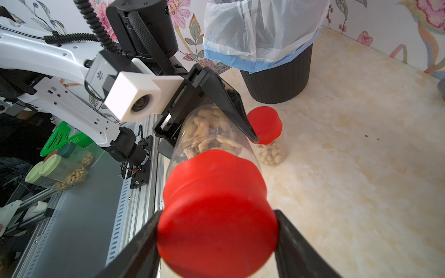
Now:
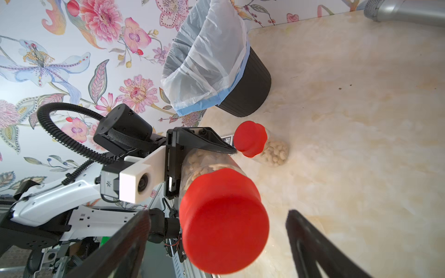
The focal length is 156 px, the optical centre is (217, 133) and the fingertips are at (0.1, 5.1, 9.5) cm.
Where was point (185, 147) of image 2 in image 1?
[204, 96]
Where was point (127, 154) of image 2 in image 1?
[138, 57]
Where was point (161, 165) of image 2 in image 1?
[168, 96]
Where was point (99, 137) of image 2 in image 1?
[113, 13]
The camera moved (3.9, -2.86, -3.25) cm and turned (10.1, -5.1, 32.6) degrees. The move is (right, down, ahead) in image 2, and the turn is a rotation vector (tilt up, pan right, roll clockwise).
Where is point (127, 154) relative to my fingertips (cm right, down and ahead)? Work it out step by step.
Match in image 1: (138, 57)
Lens distortion: small, but non-square pixels can throw off triangulation
Depth ≈ 24.2 cm
Right of the camera ≈ -13.9 cm
Down from the camera ≈ 3.1 cm
From the fingertips = (right, down, depth) - fingertips = (-13.9, 3.1, 24.2) - (0.1, 5.1, 9.5) = (-14.0, -2.0, 14.7) cm
Would the fingertips close on that exact spot? no
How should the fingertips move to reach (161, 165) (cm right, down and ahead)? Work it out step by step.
Match in image 1: (168, 96)
Lens distortion: small, but non-square pixels can throw off triangulation
Depth ≈ 22.4 cm
Right of the camera ≈ -8.1 cm
Down from the camera ≈ 4.3 cm
From the fingertips = (right, down, depth) - fingertips = (-8.1, 4.3, 22.4) - (0.1, 5.1, 9.5) = (-8.2, -0.8, 12.9) cm
Would the fingertips close on that exact spot? no
